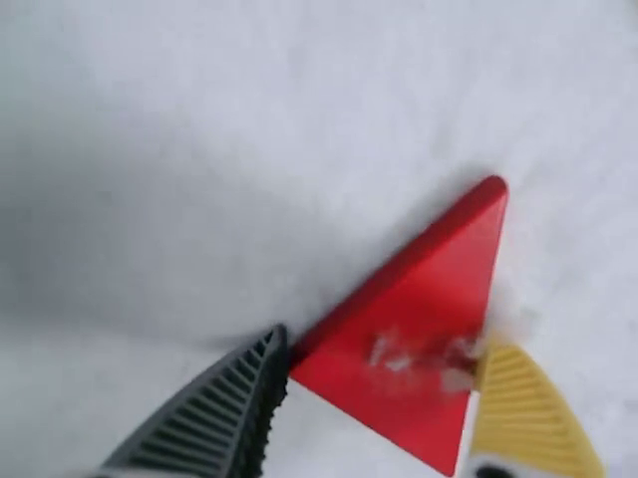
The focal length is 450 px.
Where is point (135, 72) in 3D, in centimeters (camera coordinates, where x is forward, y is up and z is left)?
(7.8, 2.9, 3.2)

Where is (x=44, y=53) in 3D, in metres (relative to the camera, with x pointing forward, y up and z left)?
(0.076, 0.031, 0.046)

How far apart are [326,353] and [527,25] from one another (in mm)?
81

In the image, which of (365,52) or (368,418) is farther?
(368,418)

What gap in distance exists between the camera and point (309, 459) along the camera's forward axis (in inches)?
5.76

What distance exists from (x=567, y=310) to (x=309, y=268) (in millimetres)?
67

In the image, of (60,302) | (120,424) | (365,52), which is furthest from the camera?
(120,424)

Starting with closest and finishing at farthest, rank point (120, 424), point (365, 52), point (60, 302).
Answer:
1. point (365, 52)
2. point (60, 302)
3. point (120, 424)

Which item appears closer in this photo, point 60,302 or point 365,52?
point 365,52

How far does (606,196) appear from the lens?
96 mm

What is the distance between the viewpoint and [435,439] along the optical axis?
13.2 cm

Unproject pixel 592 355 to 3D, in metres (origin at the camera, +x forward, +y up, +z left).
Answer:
(0.124, -0.032, -0.075)

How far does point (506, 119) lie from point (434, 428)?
8.8 cm

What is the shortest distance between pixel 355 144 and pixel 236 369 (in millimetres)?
54

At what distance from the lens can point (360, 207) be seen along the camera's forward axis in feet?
0.313

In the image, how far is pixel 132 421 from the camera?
0.133 metres

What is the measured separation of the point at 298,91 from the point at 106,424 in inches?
4.46

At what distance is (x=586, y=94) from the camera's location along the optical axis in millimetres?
83

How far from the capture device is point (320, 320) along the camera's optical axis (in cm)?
11.2

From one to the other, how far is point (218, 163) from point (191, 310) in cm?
4.0

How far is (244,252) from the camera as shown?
0.331 feet

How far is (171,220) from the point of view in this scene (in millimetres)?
96
